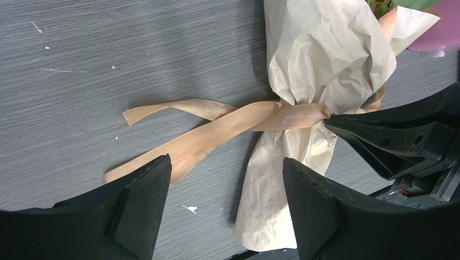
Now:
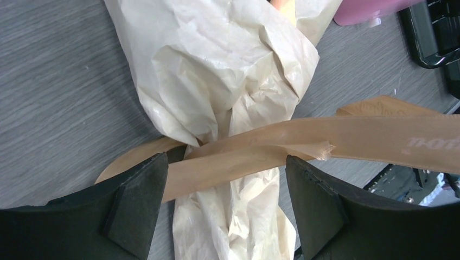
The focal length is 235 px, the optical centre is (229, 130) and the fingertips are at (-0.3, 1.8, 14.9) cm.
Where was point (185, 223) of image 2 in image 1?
[261, 160]
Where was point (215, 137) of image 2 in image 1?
[309, 102]
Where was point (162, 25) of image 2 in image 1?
[310, 20]
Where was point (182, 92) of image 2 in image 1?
[302, 66]
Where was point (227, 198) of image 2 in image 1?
[305, 145]
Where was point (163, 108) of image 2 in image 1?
[281, 74]
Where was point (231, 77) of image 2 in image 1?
[338, 64]
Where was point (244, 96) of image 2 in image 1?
[336, 79]
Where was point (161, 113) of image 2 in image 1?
[278, 77]
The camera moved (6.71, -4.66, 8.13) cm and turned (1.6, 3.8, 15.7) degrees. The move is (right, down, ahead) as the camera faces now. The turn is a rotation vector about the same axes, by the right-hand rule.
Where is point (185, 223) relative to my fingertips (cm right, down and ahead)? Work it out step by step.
Same point in image 1: (261, 160)
Lens distortion: small
Without the rotation = (261, 160) rotated by (-1.6, -3.8, -15.7) degrees = (253, 159)
Disparity in x = 253 − 185 = 68 px
Pixels from centre = 253 − 229 = 24 px
Depth = (focal length × move right − pixels from centre × move ahead) / disparity = (235 × 6.71 − 24 × 8.13) / 68 = (1576.85 − 195.12) / 68 = 1381.73 / 68 = 20.3 cm
Right of the camera = (x − centre x) × depth / focal length = (185 − 229) × 20.3 / 235 = -3.8 cm
Down from the camera = (y − centre y) × depth / focal length = (223 − 130) × 20.3 / 235 = 8.0 cm
From the fingertips = (right, down, depth) − fingertips = (-3.8, 8.0, 20.3) − (-0.3, 1.8, 14.9) = (-3.5, 6.2, 5.4) cm
Would closing now pinch that exact spot? no
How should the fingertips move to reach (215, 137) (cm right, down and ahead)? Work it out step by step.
Same point in image 1: (309, 102)
Lens distortion: small
Without the rotation = (309, 102) rotated by (-1.6, -3.8, -15.7) degrees = (283, 91)
Disparity in x = 283 − 215 = 68 px
Pixels from centre = 283 − 229 = 54 px
Depth = (focal length × move right − pixels from centre × move ahead) / disparity = (235 × 6.71 − 54 × 8.13) / 68 = (1576.85 − 439.02) / 68 = 1137.83 / 68 = 16.7 cm
Right of the camera = (x − centre x) × depth / focal length = (215 − 229) × 16.7 / 235 = -1.0 cm
Down from the camera = (y − centre y) × depth / focal length = (137 − 130) × 16.7 / 235 = 0.5 cm
From the fingertips = (right, down, depth) − fingertips = (-1.0, 0.5, 16.7) − (-0.3, 1.8, 14.9) = (-0.7, -1.3, 1.8) cm
Would closing now pinch that exact spot? no
